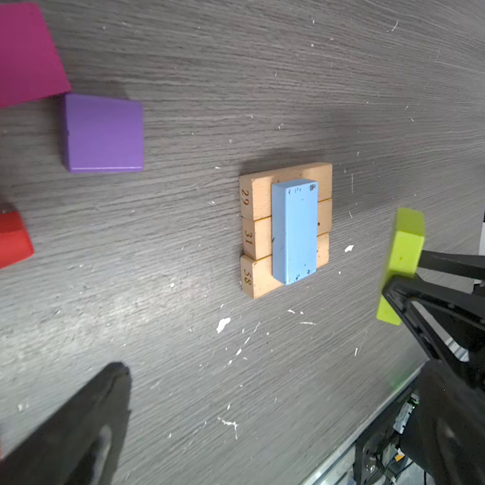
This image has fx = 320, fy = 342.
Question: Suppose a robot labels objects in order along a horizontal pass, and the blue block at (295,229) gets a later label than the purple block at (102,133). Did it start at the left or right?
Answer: left

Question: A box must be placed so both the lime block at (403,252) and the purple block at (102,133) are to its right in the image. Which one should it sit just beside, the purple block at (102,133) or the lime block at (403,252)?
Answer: the purple block

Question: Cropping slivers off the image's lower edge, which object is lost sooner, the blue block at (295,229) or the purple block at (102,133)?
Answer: the blue block

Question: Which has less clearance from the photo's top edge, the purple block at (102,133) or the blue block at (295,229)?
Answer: the purple block

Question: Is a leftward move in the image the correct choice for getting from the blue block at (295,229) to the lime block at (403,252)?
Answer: no

